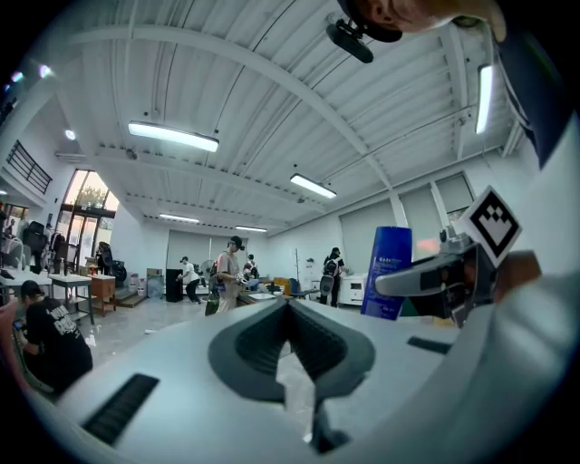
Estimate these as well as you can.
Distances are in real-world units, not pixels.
- So how far is pixel <224, 192> from pixel <338, 205>?
- Straight line: 3.01 m.
- Tell which is farther away: pixel <266, 243> or pixel <319, 252>.
- Pixel <266, 243> is the farther one.
- In this picture, how far from the camera is pixel <279, 185>?
- About 2.89 m from the camera.
- Looking at this photo, what's the depth of pixel <314, 274>?
- Pixel <314, 274> sits about 4.20 m away.
